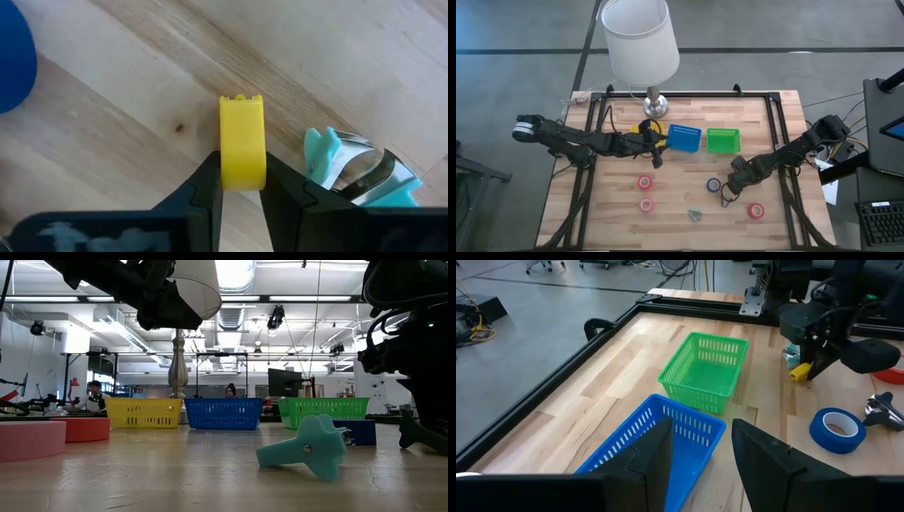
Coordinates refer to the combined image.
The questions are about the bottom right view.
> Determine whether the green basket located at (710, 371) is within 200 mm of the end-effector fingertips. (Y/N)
N
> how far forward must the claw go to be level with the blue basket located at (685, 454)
16.0 cm
